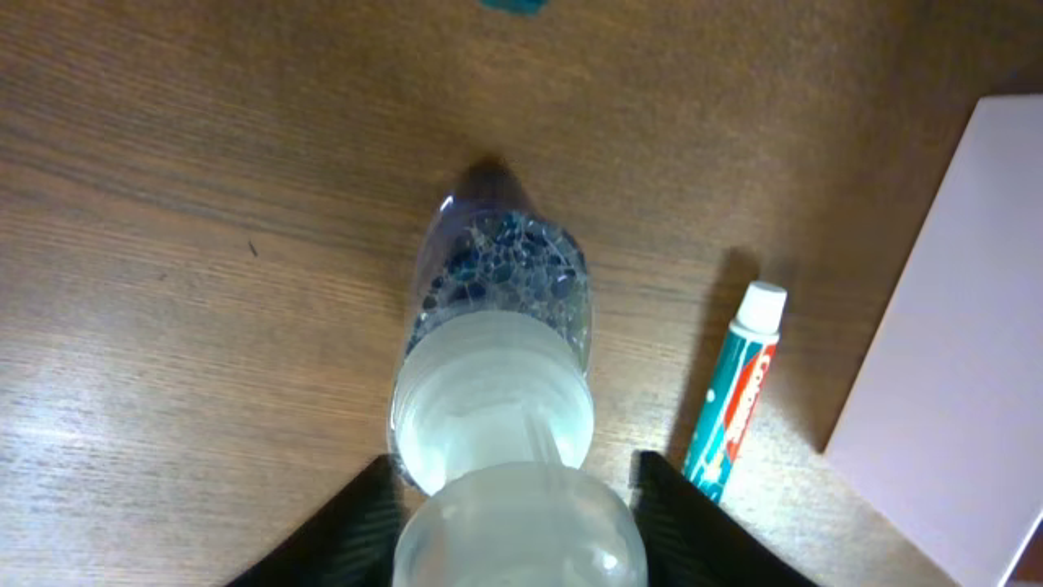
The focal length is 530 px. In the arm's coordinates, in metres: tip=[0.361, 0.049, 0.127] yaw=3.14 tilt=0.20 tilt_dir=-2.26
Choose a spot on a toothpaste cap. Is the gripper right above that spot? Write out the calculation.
Toothpaste cap: pixel (758, 315)
Where the gripper would land: (479, 278)
Offset right in the picture ~ 0.122 m
Offset up in the picture ~ -0.016 m
Picture right, in the arm's axes = (cos(yaw), sin(yaw)) = (cos(3.14), sin(3.14)) = (-1.000, 0.002)
Picture up, in the arm's axes = (-sin(yaw), cos(yaw)) = (-0.002, -1.000)
Move = offset right * picture right + offset up * picture up = 0.122 * (-1.000, 0.002) + (-0.016) * (-0.002, -1.000) = (-0.122, 0.016) m
Goal = tip + move = (0.361, 0.049) + (-0.122, 0.016) = (0.239, 0.065) m
Distance to move = sqrt((-0.122)**2 + 0.016**2) = 0.123 m
Lined up (within 0.02 m)? 0.123 >= 0.02, so no
